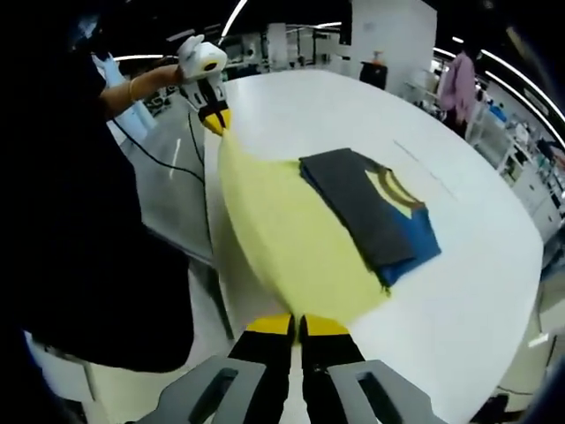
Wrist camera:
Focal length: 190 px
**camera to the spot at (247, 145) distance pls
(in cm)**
About 48.1 cm.

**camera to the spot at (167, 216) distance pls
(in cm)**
About 24.4 cm.

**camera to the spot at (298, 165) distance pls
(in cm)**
About 40.4 cm.

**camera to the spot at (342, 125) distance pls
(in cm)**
About 54.1 cm.

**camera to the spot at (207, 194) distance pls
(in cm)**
About 37.9 cm.

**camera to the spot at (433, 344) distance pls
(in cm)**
About 18.2 cm.

